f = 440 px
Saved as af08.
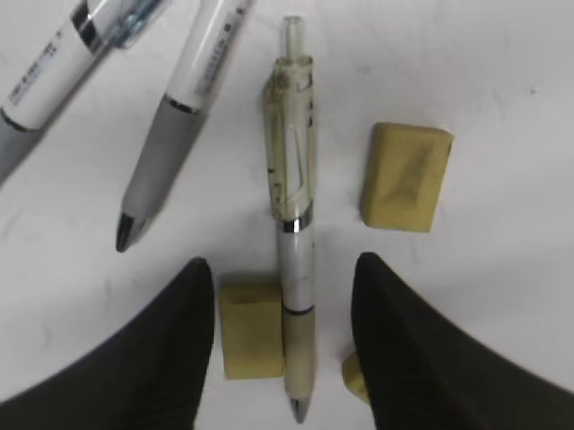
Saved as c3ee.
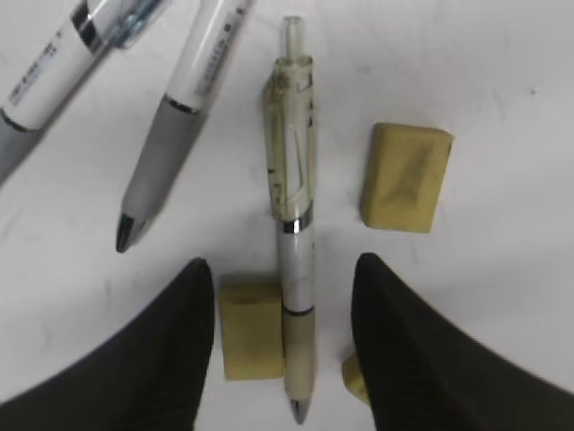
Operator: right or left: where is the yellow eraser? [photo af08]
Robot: right
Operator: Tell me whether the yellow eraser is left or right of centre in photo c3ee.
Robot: right
